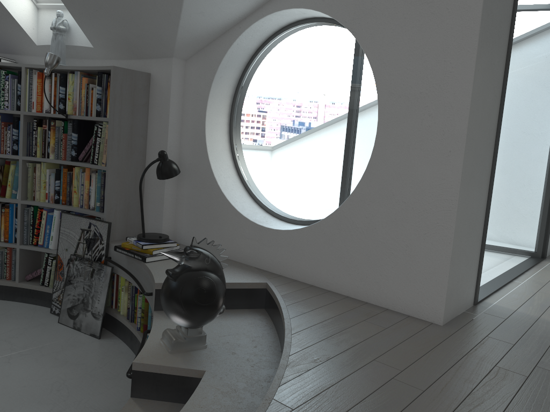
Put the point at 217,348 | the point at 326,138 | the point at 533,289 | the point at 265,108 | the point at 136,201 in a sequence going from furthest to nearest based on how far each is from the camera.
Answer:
1. the point at 265,108
2. the point at 326,138
3. the point at 136,201
4. the point at 533,289
5. the point at 217,348

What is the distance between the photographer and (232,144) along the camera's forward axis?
3.85 meters

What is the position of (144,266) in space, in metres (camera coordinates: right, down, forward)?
(-0.89, 0.51, 3.24)

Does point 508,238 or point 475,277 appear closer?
point 475,277

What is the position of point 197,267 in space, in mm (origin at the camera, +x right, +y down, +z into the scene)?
(-381, 372, 2336)

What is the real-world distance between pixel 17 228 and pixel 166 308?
98.0 inches

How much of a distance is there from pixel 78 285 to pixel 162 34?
204 centimetres

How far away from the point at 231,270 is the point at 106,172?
4.28 feet

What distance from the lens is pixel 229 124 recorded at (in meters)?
3.86

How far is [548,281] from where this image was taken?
368 centimetres

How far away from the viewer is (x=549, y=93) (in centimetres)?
2356

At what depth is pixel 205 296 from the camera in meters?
2.29

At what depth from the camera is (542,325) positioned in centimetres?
266

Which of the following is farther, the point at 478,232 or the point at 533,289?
the point at 533,289

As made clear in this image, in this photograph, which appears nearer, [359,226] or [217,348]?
[217,348]

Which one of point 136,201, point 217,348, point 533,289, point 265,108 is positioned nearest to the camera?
point 217,348

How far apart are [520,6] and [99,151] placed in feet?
13.2

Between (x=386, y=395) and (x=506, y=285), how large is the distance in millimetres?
2142

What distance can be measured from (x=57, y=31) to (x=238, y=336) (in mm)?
2987

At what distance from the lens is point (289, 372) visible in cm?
187

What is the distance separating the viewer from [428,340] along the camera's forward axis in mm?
2308

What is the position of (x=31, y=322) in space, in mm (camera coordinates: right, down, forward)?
(-1932, 1038, 3785)

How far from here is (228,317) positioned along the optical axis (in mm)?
2854
